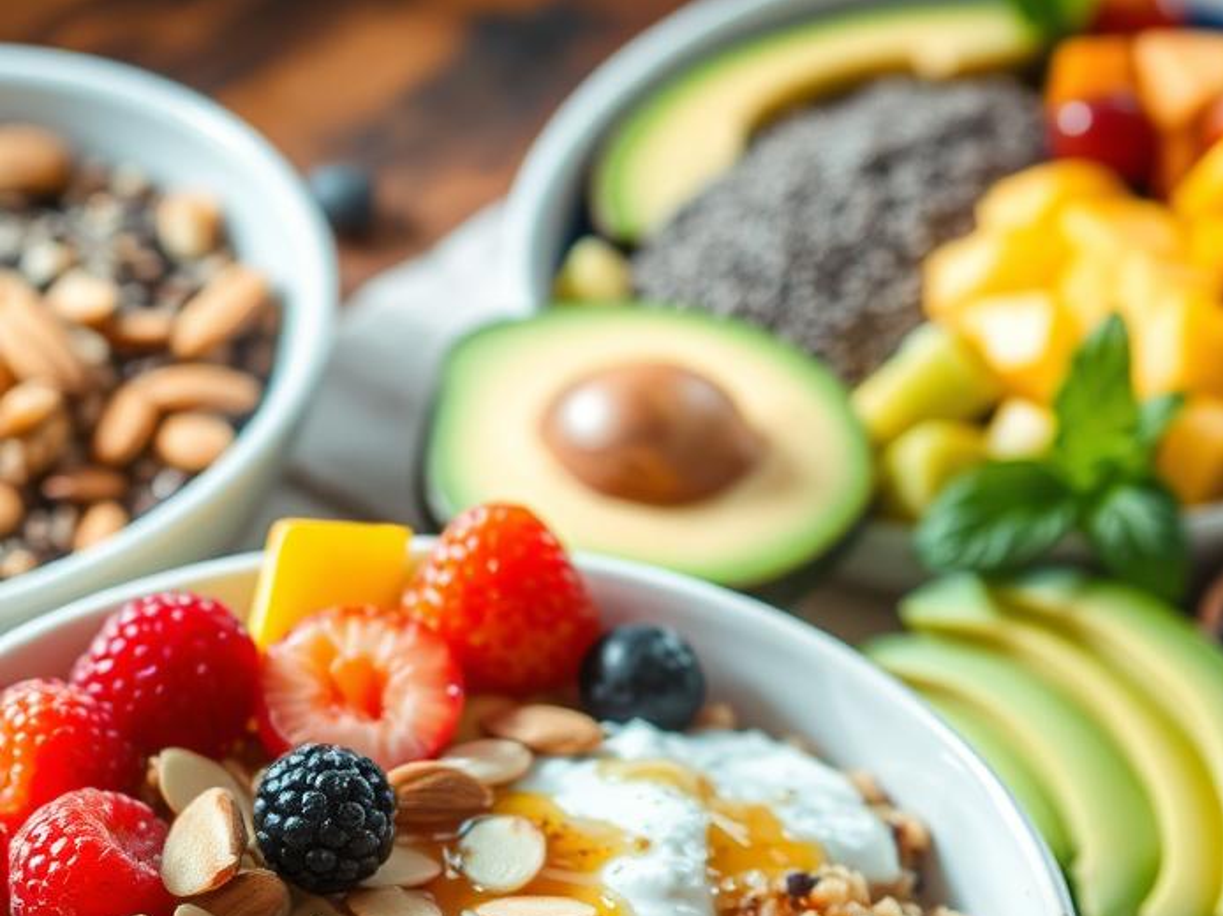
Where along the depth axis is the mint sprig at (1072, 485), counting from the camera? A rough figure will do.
In this image, the depth of the mint sprig at (1072, 485) is roughly 68 cm.
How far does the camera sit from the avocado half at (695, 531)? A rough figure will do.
The avocado half at (695, 531) has a depth from the camera of 67 cm.
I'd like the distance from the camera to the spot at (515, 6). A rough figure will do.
The z-distance from the camera to the spot at (515, 6) is 84 cm.
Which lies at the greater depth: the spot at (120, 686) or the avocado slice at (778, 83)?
Ranking the spot at (120, 686) and the avocado slice at (778, 83) by depth, the farther comes out as the avocado slice at (778, 83).
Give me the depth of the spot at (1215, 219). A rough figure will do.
Measured from the camera, the spot at (1215, 219) is 74 cm away.
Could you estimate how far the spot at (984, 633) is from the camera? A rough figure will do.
From the viewpoint of this photo, the spot at (984, 633) is 67 cm away.
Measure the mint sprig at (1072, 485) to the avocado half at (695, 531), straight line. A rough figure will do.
The distance of the mint sprig at (1072, 485) from the avocado half at (695, 531) is about 7 cm.
